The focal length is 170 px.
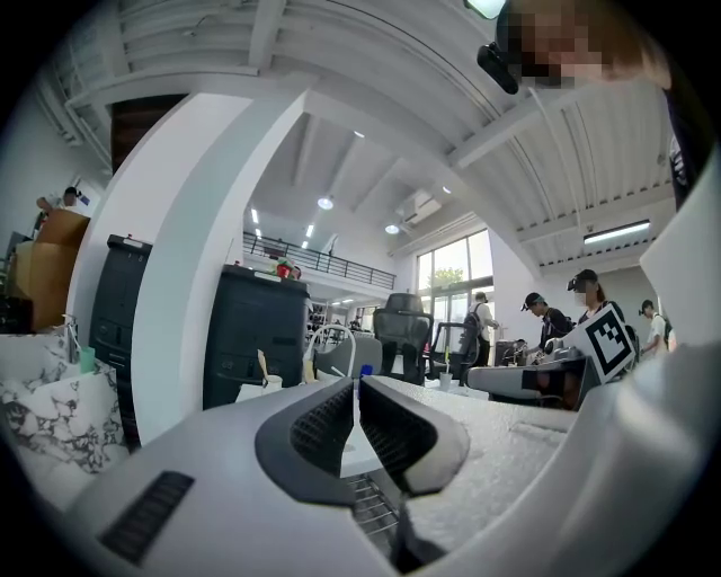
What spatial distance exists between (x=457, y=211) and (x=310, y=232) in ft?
17.515

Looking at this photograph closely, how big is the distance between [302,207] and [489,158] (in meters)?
6.084

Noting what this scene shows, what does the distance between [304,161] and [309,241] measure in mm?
2899

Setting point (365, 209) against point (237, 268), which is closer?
point (237, 268)

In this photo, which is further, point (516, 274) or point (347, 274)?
point (347, 274)

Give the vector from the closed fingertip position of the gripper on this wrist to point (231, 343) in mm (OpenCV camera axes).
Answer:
(-623, 205, 574)

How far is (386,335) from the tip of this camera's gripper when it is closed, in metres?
1.401

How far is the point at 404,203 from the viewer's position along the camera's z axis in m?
5.618

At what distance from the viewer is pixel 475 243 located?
4.893 metres

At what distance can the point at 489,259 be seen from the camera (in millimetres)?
4442

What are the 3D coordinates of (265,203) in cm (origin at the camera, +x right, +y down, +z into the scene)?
(-349.7, -319.4, 544.4)

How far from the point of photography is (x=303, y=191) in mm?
5782

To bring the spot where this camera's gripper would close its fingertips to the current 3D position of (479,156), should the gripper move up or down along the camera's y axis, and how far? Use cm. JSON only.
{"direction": "up", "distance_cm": 128.8}

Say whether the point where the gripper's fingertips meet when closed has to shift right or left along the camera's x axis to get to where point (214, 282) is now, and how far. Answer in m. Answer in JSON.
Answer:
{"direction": "left", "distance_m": 0.634}

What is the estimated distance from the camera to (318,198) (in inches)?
236.48

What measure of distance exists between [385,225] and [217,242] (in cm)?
706.6

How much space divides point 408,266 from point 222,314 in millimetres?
7134

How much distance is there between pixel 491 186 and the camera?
164.5 cm

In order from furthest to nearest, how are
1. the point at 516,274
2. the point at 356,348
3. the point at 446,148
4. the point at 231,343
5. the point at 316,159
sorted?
1. the point at 316,159
2. the point at 516,274
3. the point at 446,148
4. the point at 356,348
5. the point at 231,343

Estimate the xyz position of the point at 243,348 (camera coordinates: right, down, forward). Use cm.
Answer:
(-56.3, 28.9, 71.0)

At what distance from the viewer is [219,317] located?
2.213 ft

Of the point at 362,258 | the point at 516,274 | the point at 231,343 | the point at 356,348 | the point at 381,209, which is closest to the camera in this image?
the point at 231,343

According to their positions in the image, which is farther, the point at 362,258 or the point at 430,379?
the point at 362,258

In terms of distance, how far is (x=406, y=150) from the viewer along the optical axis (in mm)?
1264

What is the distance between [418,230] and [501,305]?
400.7 centimetres

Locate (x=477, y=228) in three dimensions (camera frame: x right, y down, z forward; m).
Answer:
(3.869, -2.022, 4.786)

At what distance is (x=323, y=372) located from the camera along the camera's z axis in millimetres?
1026
